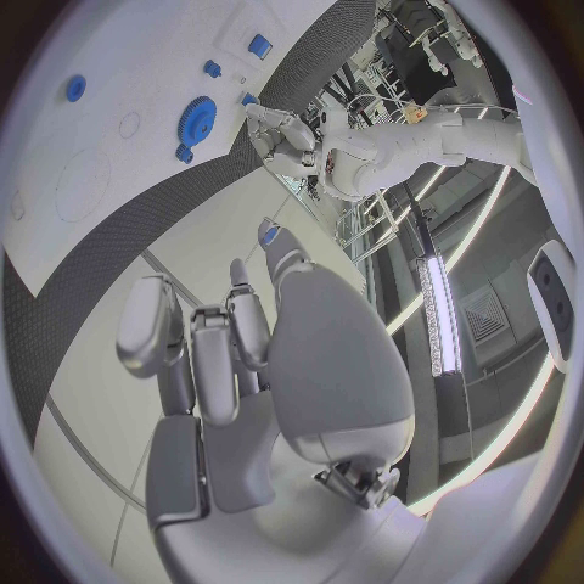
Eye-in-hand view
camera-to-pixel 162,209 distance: 259 mm.
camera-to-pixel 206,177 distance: 334 mm.
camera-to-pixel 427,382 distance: 1448 mm.
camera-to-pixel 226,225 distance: 894 mm.
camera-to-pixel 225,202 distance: 900 mm.
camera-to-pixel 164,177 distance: 196 mm.
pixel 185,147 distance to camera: 178 mm.
